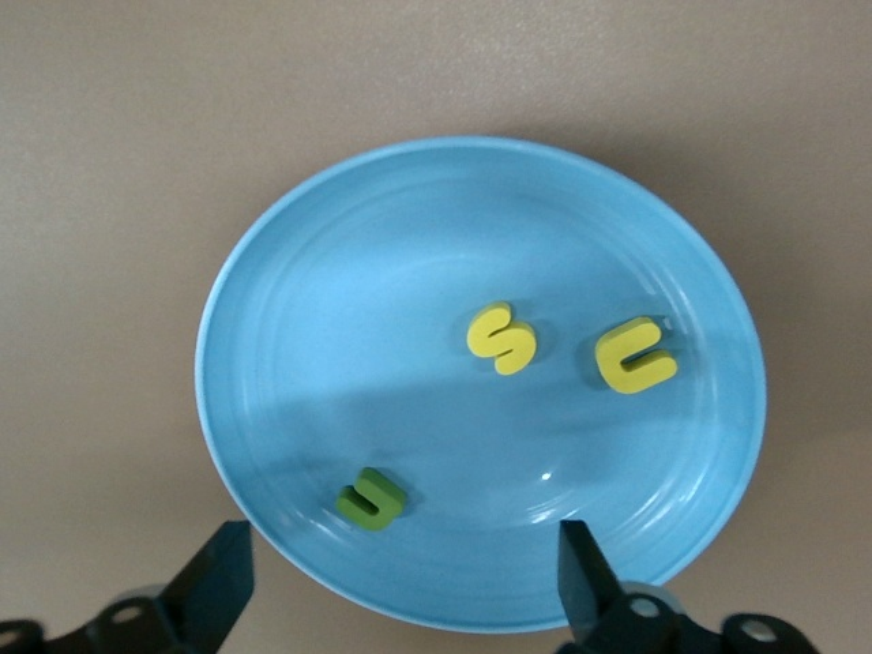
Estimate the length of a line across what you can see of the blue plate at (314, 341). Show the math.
Real size ≈ 19.4 cm
Edge pixels: (195, 385), (766, 385)
Size in the image = 766 - 195 = 571 px
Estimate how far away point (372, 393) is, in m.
0.206
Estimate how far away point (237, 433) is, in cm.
20.6
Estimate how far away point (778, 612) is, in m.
0.231
